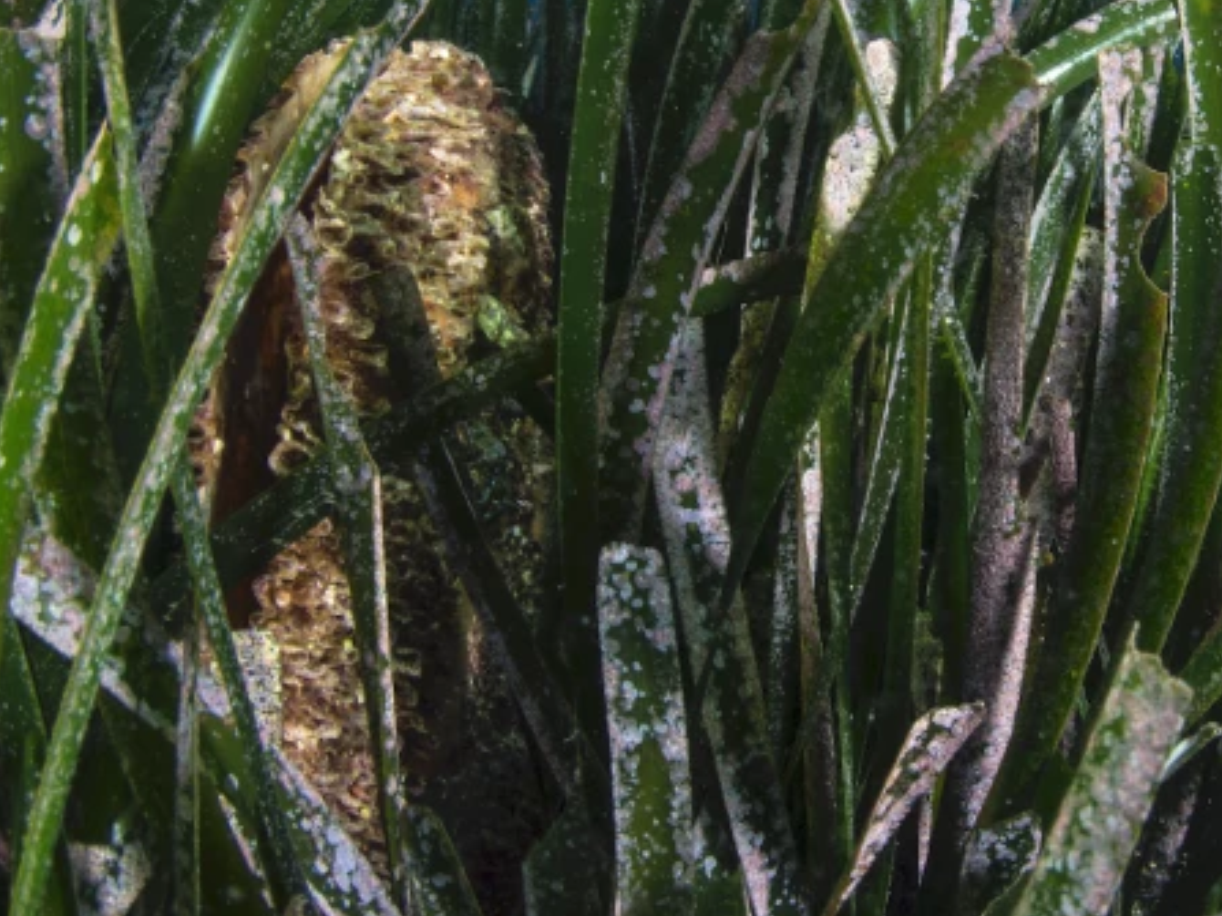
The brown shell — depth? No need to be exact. About 18in from the camera.
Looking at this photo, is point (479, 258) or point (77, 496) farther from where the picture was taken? Point (479, 258).
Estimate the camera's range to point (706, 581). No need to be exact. About 16in from the camera.
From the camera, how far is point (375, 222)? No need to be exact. I'd estimate 19in.
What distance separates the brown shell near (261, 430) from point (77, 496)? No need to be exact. Roughly 4in.
